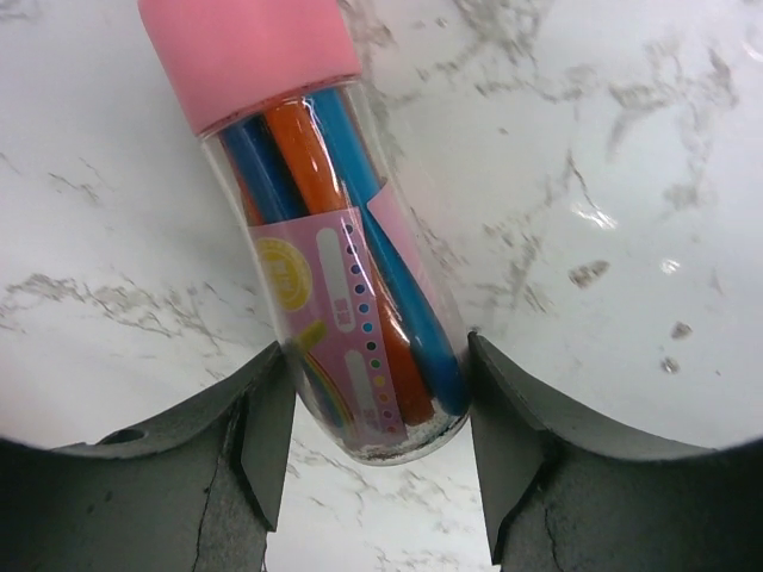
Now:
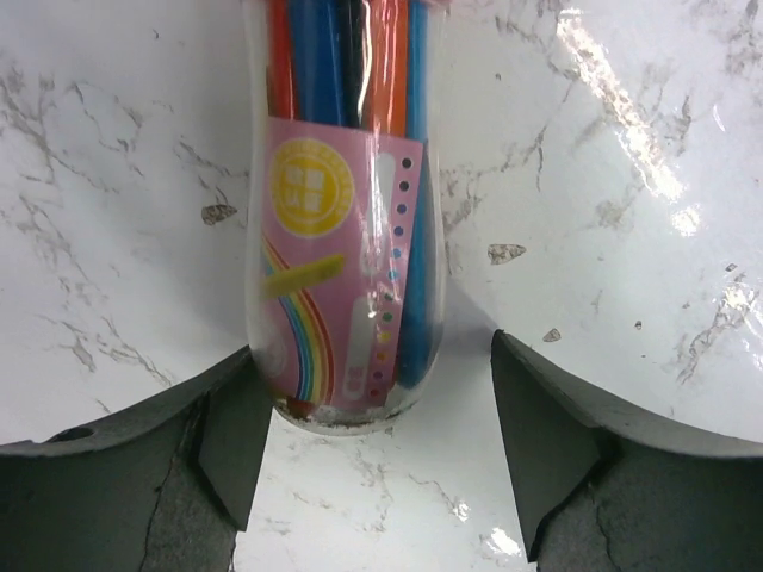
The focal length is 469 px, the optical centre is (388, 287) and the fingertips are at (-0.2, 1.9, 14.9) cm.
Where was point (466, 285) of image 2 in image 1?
[565, 316]
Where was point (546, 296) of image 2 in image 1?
[652, 296]
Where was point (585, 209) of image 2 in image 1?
[652, 202]
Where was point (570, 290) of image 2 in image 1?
[676, 281]
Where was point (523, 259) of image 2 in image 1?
[611, 272]
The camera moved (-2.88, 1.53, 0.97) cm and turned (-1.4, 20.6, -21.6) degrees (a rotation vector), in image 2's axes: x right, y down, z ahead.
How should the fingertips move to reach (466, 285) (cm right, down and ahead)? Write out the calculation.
Same point in image 1: (565, 316)
Lens distortion: small
Without the rotation = (565, 316) rotated by (1.4, -20.6, 21.6) degrees = (373, 332)
Parallax in x = 373 - 466 = -93 px
Pixels from centre = 373 - 388 = -15 px
Depth = (focal length × move right - pixels from centre × move ahead) / parallax = (469 × (-2.88) - (-15) × 0.97) / (-93) = (-1350.72 - (-14.55)) / (-93) = -1336.17 / (-93) = 14.4 cm
Right of the camera = (x - centre x) × depth / focal length = (466 - 388) × 14.4 / 469 = 2.4 cm
Down from the camera = (y - centre y) × depth / focal length = (285 - 287) × 14.4 / 469 = -0.1 cm
Offset = (right, down, depth) - fingertips = (2.4, -0.1, 14.4) - (-0.2, 1.9, 14.9) = (2.6, -2.0, -0.5) cm
Between the fingers? maybe
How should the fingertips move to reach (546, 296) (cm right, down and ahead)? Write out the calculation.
Same point in image 1: (652, 296)
Lens distortion: small
Without the rotation = (652, 296) rotated by (1.4, -20.6, 21.6) degrees = (447, 340)
Parallax in x = 447 - 546 = -99 px
Pixels from centre = 447 - 388 = 59 px
Depth = (focal length × move right - pixels from centre × move ahead) / parallax = (469 × (-2.88) - 59 × 0.97) / (-99) = (-1350.72 - 57.23) / (-99) = -1407.95 / (-99) = 14.2 cm
Right of the camera = (x - centre x) × depth / focal length = (546 - 388) × 14.2 / 469 = 4.8 cm
Down from the camera = (y - centre y) × depth / focal length = (296 - 287) × 14.2 / 469 = 0.3 cm
Offset = (right, down, depth) - fingertips = (4.8, 0.3, 14.2) - (-0.2, 1.9, 14.9) = (5.0, -1.6, -0.7) cm
Between the fingers? maybe
